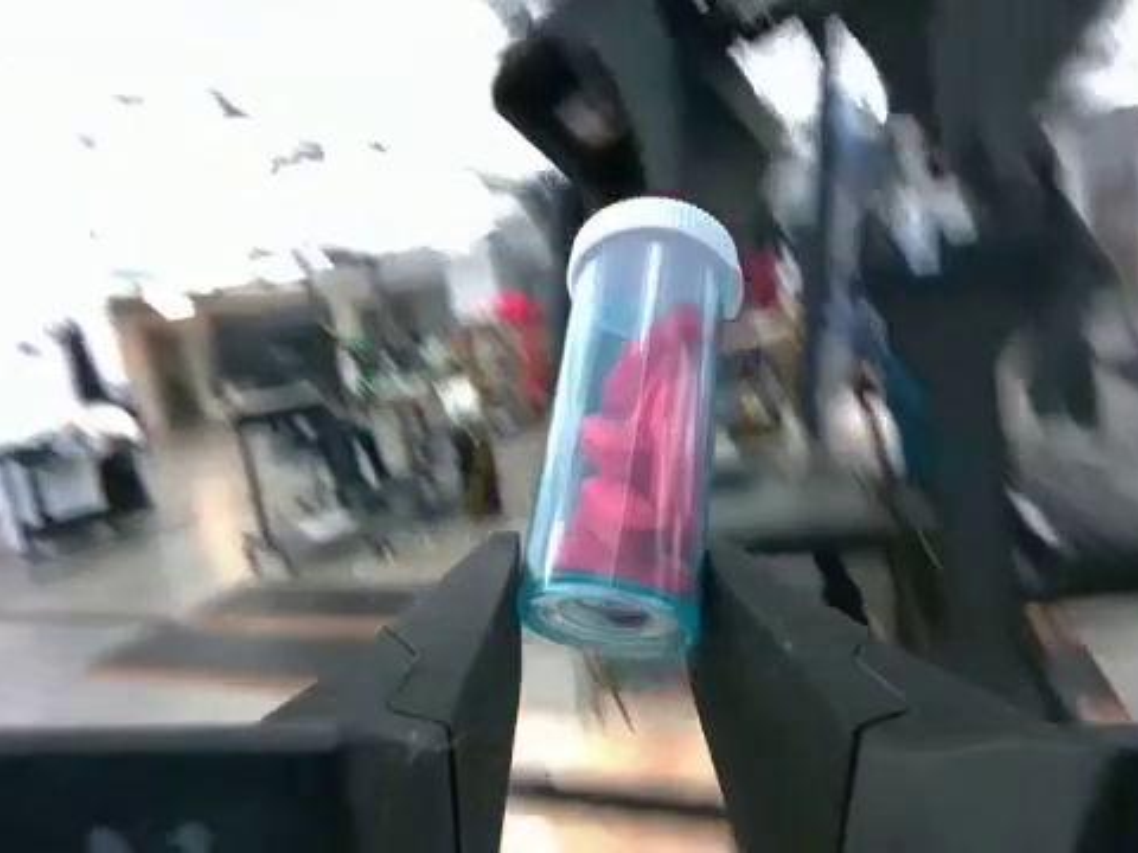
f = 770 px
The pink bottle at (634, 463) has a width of 2.1 centimeters.
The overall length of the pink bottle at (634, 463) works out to 6.3 centimeters.
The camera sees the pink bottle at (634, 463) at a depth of 9.6 centimeters.
